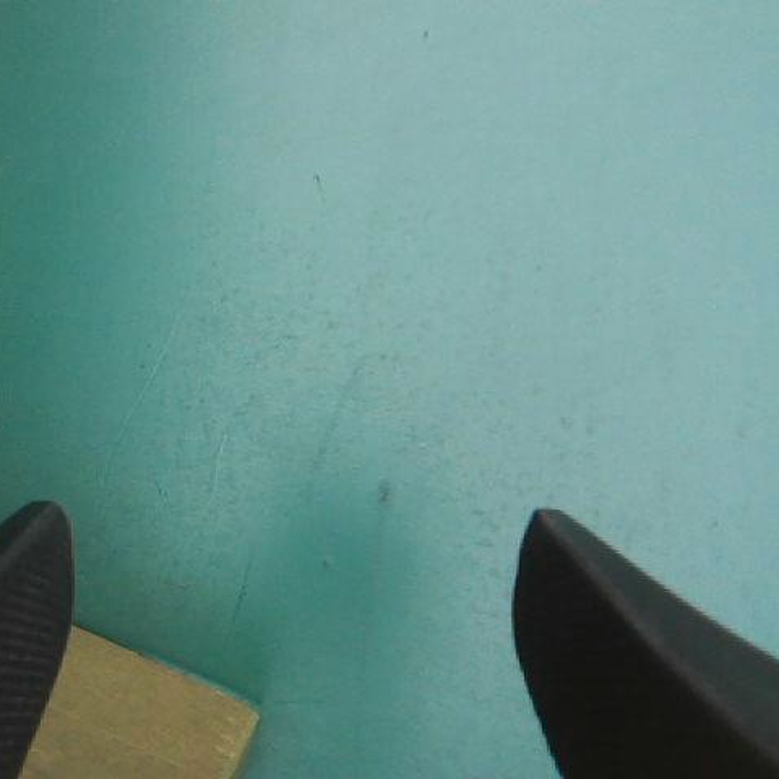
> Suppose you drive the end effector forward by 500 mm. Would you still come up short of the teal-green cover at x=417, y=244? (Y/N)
N
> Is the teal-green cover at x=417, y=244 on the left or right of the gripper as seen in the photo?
right
